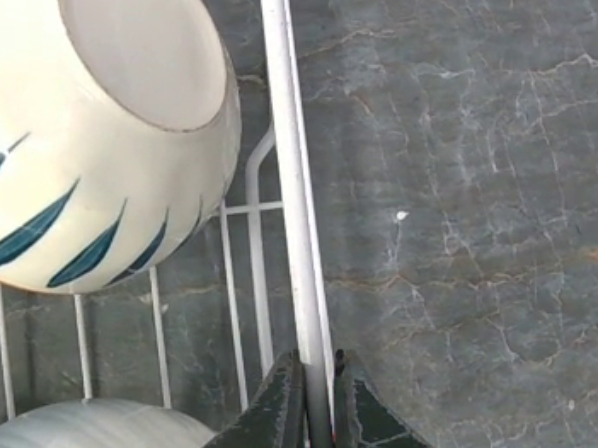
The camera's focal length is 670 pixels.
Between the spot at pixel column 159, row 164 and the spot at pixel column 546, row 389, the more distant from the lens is the spot at pixel column 546, row 389.
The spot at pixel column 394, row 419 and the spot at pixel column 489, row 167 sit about 20.5 cm from each other.
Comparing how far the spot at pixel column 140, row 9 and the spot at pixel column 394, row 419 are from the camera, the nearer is the spot at pixel column 394, row 419.
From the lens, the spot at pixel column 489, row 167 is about 28.5 cm away.
